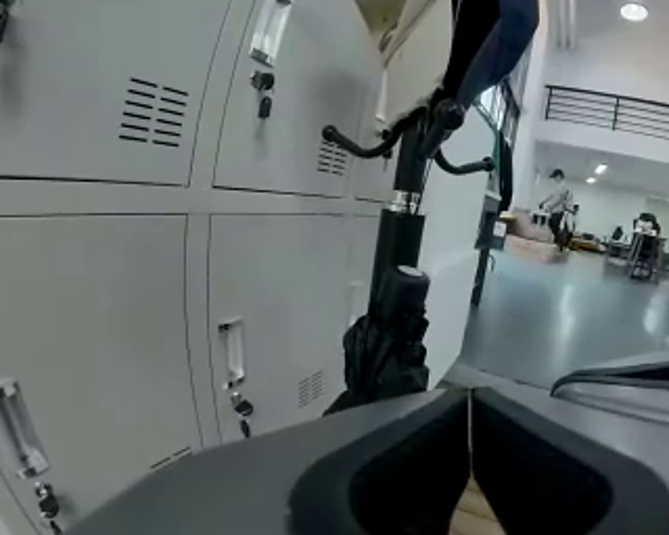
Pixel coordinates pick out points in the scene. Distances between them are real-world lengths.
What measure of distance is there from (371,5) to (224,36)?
6.81 inches

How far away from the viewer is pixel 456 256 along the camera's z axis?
3.353 feet

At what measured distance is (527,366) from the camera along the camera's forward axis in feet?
4.163

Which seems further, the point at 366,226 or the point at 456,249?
the point at 456,249

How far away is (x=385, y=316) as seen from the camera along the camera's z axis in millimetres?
270

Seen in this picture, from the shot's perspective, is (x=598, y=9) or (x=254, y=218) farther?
(x=598, y=9)

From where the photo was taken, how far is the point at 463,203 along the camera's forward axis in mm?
957

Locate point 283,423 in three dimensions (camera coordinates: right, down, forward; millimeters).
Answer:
(-105, 280, 585)

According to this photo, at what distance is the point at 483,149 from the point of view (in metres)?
0.983

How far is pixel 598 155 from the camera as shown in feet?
12.073

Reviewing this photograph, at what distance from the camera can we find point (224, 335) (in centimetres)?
45.6

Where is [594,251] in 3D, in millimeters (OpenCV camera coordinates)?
(3806, -175, 3604)

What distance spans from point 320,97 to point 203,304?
13.13 inches

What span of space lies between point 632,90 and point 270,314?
633.8 cm

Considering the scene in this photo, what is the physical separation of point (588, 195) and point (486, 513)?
5115mm

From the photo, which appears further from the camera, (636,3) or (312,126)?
(636,3)

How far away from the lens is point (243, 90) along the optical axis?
0.376 metres

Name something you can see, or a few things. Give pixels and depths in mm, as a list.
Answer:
- umbrella (389,331): 266 mm
